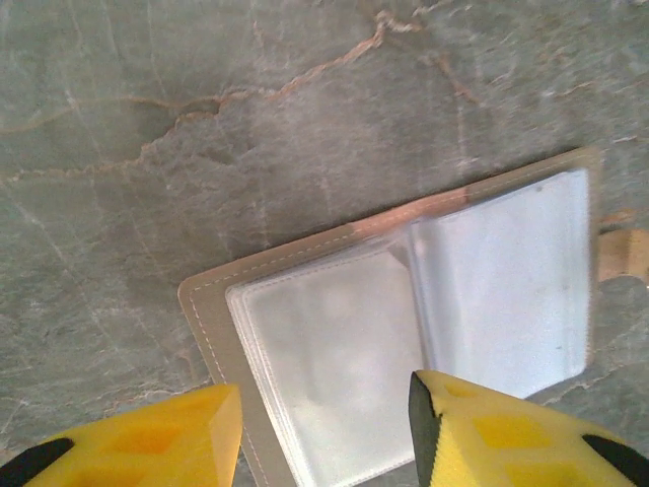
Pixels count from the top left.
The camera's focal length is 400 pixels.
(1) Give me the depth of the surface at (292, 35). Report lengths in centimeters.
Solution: 11.2 cm
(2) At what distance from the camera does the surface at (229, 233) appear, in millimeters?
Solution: 124 mm
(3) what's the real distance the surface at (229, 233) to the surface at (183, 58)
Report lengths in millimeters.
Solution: 51 mm
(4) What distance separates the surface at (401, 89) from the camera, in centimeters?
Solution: 12.6 cm
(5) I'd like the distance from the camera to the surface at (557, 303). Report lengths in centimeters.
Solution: 15.9 cm
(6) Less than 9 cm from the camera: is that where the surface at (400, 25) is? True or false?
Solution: False
